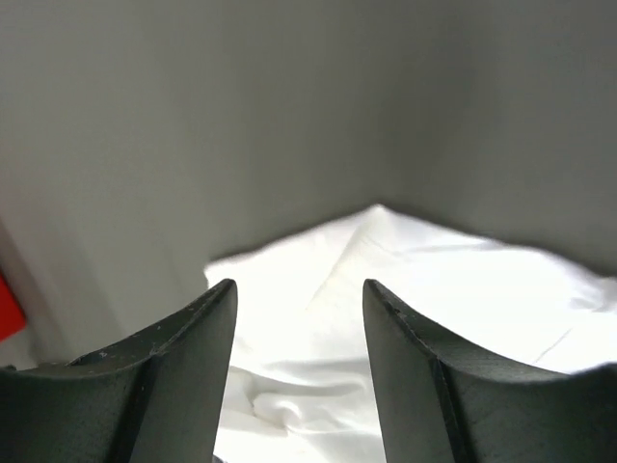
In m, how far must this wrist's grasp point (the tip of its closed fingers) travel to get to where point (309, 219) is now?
0.058

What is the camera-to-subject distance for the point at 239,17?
0.175 metres

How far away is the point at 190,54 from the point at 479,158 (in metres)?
0.150

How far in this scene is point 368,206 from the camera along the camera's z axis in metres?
0.182

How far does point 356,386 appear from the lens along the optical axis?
8.91 inches

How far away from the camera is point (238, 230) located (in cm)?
22.4

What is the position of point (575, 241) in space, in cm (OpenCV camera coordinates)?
(10.7, 0.3, 14.9)

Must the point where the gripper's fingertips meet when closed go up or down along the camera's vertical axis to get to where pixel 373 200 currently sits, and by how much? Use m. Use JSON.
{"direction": "up", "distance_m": 0.037}

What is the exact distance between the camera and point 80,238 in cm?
30.1

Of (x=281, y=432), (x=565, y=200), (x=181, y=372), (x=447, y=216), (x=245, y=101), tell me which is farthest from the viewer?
(x=281, y=432)

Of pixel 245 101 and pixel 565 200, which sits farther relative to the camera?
pixel 245 101

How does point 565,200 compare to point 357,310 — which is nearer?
point 565,200

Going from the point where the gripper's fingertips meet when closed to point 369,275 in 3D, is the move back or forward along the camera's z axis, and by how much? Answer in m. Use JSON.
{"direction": "forward", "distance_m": 0.045}

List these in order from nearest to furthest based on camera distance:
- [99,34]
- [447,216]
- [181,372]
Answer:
[181,372] < [447,216] < [99,34]

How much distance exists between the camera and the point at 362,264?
193 millimetres

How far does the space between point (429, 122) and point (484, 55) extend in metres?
0.031

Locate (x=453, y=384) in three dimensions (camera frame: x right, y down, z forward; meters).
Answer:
(0.023, 0.024, 0.061)

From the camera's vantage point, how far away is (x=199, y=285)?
25.8 centimetres

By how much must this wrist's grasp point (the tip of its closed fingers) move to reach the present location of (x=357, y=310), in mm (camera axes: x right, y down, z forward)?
(30, 20, 54)

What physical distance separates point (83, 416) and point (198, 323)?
1.79 inches

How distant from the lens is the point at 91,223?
286mm

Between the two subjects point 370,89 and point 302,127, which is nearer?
point 370,89

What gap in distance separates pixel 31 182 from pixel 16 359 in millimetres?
286

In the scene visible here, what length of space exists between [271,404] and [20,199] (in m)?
0.272

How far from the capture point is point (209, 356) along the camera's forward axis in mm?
104

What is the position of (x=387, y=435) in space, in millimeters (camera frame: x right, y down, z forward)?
(22, 57, 107)

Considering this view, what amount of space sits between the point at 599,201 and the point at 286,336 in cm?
17.2
